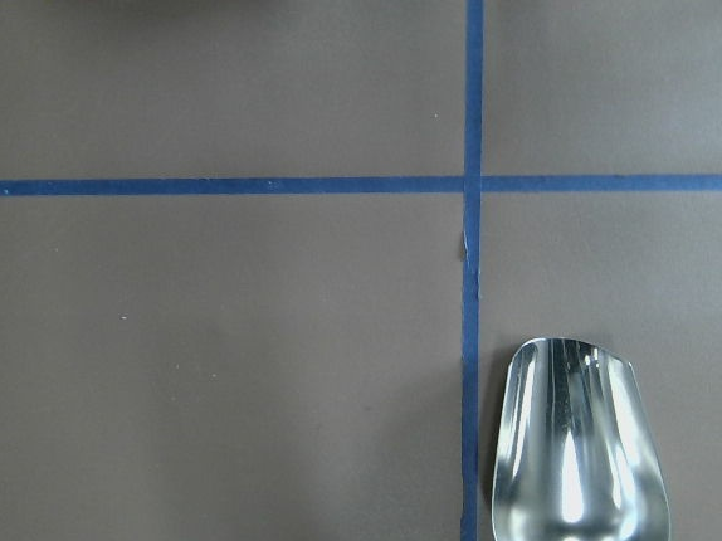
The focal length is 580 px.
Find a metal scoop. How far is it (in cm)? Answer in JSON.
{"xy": [577, 472], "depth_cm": 34.8}
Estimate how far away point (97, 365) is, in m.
0.369
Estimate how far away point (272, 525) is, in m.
0.372
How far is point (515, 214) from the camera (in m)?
0.358
